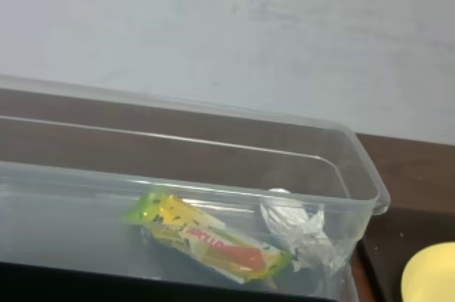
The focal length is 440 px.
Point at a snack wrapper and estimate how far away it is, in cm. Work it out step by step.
Position in the image: (183, 227)
Edge pixels: (138, 205), (275, 274)
Size in pixels = √((275 − 138)² + (274 − 205)²) = 153 px
True size ≈ 10.2 cm
Depth = focal length × true size / size in pixels = 440 × 10.2 / 153 = 29.3 cm
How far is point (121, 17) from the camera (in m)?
0.525
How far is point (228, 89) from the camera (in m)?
0.585
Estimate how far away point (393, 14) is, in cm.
55.8
